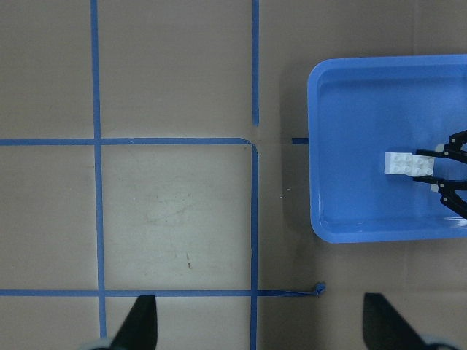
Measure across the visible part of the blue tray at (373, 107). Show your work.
Physical size ≈ 26.4 cm
Edge pixels: (386, 58), (391, 240)
Size in the image = √((391 − 386)² + (240 − 58)²) = 182 px
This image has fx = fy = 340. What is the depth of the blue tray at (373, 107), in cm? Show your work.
Depth = focal length × physical size / size in the image = 340 × 26.4 / 182 = 49.3 cm
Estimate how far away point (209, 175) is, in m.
0.53
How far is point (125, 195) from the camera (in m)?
0.53
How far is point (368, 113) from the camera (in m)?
0.52
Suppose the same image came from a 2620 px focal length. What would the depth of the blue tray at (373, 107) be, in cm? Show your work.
Depth = focal length × physical size / size in the image = 2620 × 26.4 / 182 = 380.0 cm
